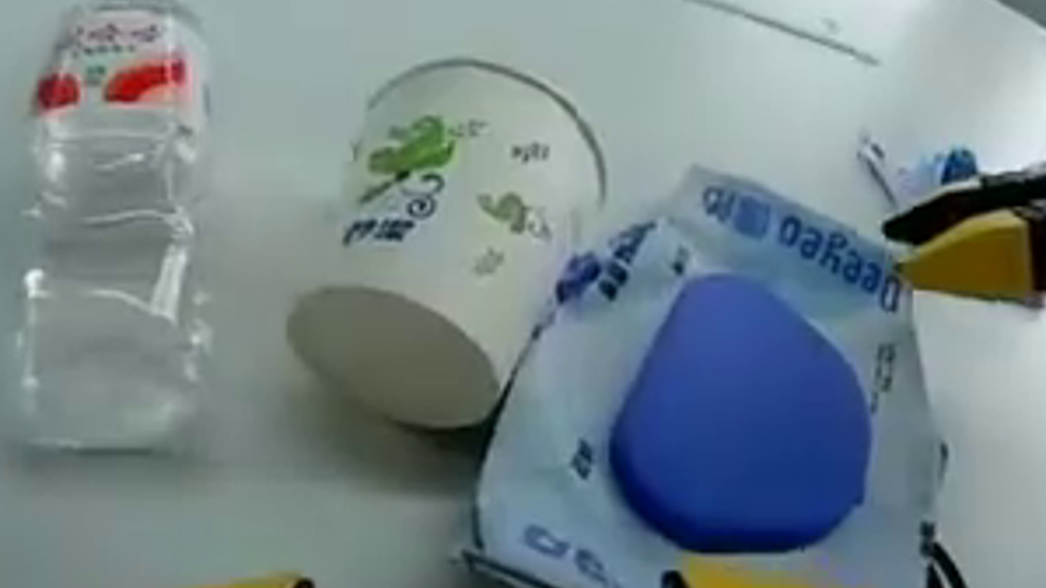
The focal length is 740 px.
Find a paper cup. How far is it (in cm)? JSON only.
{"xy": [477, 176], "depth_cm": 17.2}
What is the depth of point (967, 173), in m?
0.322
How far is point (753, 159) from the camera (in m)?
0.335
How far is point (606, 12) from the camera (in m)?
0.409
